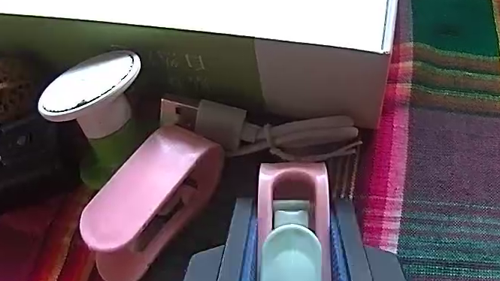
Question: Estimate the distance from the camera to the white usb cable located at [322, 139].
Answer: Approx. 0.140 metres

